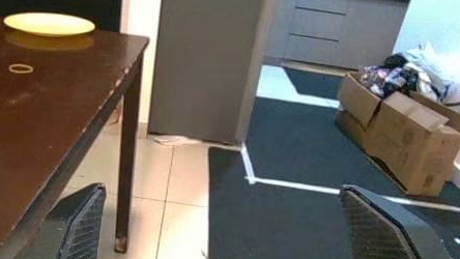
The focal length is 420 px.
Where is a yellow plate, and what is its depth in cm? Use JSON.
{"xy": [44, 24], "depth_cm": 94.5}
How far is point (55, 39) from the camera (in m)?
0.86
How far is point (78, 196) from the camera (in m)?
0.10
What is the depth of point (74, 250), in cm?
8.4
